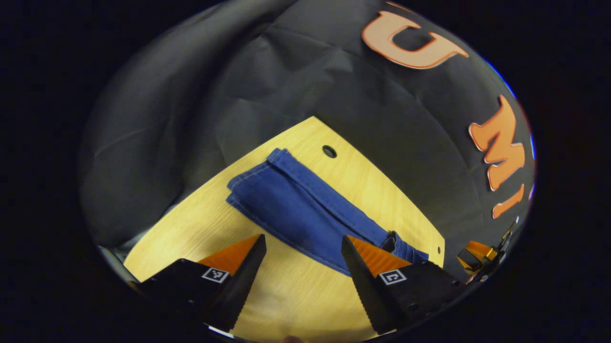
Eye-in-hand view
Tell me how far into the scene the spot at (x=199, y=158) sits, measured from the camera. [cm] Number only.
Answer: 56.6
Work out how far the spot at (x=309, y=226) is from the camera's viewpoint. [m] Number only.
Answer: 0.278
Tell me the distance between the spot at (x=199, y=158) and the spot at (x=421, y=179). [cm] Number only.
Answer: 95.1
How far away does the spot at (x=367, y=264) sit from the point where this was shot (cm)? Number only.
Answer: 8.7
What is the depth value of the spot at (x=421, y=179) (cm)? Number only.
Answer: 48.5
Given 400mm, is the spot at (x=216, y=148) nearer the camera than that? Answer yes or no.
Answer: no
